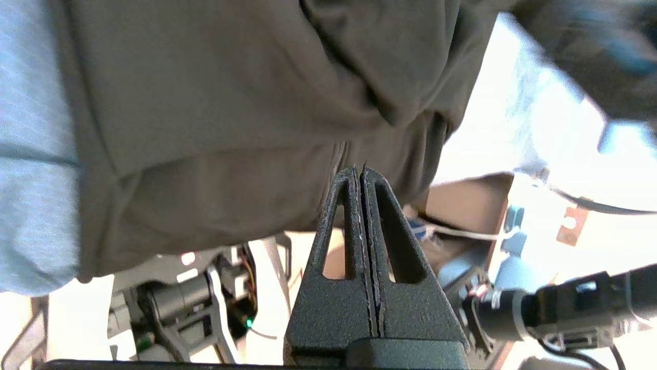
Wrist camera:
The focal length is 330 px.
In the depth comparison of the spot at pixel (151, 242) and the spot at pixel (553, 138), the closer one is the spot at pixel (151, 242).
The spot at pixel (310, 44) lies at roughly 25 centimeters from the camera.
Ranking the spot at pixel (504, 179) and the spot at pixel (546, 312) by depth, the farther comes out as the spot at pixel (504, 179).
